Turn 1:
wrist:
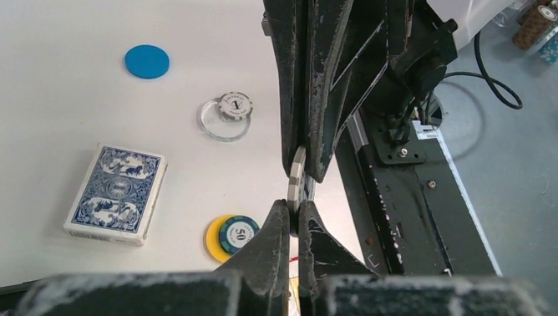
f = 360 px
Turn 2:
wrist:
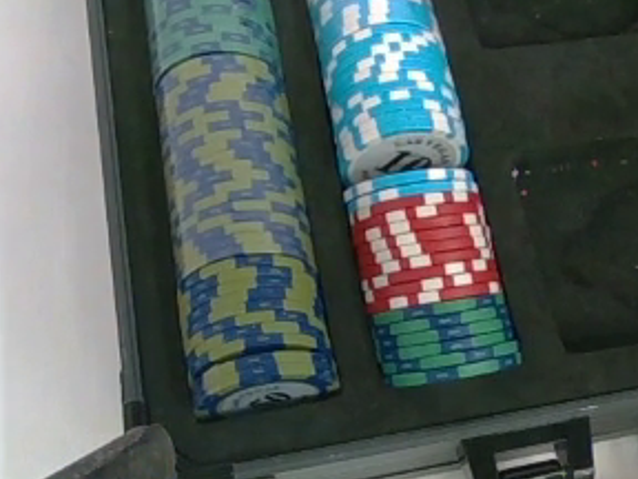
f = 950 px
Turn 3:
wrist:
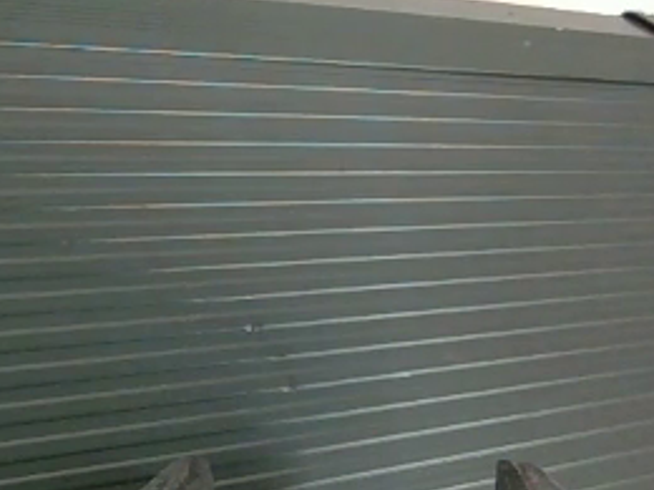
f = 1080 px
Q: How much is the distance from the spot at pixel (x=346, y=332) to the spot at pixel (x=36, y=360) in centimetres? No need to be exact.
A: 5cm
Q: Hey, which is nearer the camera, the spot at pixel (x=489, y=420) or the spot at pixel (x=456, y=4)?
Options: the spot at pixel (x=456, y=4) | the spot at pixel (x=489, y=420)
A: the spot at pixel (x=489, y=420)
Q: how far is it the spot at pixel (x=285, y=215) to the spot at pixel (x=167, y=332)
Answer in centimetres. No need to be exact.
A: 3cm
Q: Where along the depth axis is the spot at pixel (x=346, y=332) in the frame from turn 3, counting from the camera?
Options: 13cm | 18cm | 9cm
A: 18cm
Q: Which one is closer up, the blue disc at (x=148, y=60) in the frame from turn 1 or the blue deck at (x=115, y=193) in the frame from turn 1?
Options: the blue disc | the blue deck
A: the blue deck
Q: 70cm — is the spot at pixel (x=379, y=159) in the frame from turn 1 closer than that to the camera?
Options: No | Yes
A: Yes
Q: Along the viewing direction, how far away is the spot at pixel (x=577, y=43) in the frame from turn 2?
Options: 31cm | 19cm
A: 31cm
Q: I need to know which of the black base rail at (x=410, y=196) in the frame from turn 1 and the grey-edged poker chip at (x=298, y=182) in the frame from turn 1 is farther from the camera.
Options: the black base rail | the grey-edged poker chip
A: the black base rail
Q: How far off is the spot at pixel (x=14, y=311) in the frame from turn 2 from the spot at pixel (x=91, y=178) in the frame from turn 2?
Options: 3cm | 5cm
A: 5cm
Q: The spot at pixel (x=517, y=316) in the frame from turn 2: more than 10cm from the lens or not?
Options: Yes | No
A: Yes
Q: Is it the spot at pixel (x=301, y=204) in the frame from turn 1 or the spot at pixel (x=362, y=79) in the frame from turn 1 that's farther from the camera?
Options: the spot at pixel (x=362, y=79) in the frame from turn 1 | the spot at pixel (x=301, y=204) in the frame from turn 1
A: the spot at pixel (x=362, y=79) in the frame from turn 1
